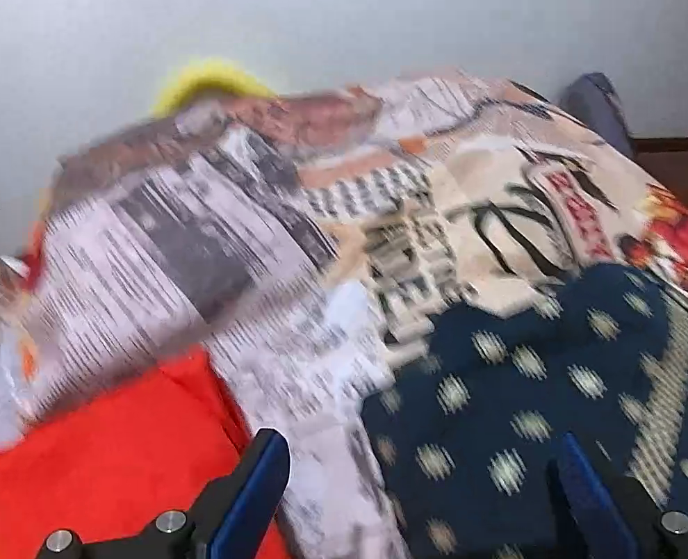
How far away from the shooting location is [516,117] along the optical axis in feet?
1.474

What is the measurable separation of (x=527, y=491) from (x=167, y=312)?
28.7cm

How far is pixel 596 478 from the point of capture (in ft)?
0.243

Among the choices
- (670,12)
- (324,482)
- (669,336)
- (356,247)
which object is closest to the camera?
(669,336)

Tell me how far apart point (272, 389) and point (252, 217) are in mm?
173

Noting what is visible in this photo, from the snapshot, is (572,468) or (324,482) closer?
(572,468)

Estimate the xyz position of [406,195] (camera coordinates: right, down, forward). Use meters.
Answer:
(0.055, -0.076, 0.377)

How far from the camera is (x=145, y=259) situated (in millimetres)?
338

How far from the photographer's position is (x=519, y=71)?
48.00 inches

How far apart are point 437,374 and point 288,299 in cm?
22.0

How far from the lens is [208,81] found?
105.5 centimetres

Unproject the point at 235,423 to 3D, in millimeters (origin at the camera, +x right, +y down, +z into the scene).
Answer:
(-65, 81, 231)

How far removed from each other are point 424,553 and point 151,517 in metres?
0.154

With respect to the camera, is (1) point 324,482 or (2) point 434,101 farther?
(2) point 434,101

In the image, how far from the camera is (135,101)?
1040mm

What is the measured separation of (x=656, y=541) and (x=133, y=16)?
4.264 feet

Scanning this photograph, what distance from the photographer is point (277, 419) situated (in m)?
0.258

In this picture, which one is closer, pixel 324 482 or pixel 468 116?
pixel 324 482

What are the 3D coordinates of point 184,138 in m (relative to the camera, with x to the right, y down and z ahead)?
(-0.180, -0.156, 0.430)

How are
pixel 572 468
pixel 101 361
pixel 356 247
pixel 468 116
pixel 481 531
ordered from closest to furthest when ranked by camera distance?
1. pixel 572 468
2. pixel 481 531
3. pixel 101 361
4. pixel 356 247
5. pixel 468 116

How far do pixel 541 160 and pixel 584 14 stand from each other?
4.019 feet

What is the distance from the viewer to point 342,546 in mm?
202

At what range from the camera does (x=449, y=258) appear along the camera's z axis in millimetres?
330
